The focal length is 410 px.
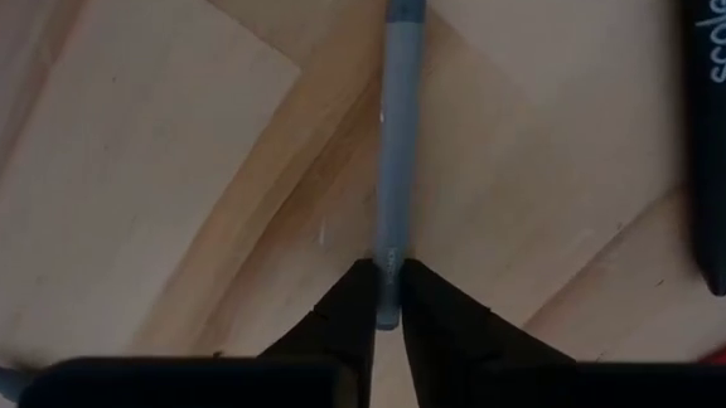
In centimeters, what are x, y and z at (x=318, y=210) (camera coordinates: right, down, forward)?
(-1.1, 0.2, 10.0)

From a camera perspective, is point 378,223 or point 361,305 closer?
point 361,305

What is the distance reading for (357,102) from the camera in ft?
0.299

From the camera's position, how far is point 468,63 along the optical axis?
0.090 metres

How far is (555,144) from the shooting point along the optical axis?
9.9 cm

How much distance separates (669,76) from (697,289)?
6.8 cm

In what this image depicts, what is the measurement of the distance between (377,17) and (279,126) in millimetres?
31

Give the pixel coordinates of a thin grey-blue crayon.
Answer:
[395, 146]

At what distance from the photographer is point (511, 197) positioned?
10.4 cm

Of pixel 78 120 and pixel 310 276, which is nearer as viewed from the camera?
pixel 78 120

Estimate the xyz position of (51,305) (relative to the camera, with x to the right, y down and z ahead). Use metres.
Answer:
(-0.081, 0.026, 0.103)

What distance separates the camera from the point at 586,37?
0.297 feet

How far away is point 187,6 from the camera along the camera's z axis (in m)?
0.081

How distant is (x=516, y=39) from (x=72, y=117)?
3.82 inches

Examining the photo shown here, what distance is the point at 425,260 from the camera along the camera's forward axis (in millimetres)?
109

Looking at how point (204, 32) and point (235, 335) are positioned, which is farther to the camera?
point (235, 335)

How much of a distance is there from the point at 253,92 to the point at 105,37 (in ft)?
0.100

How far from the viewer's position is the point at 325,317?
72 millimetres
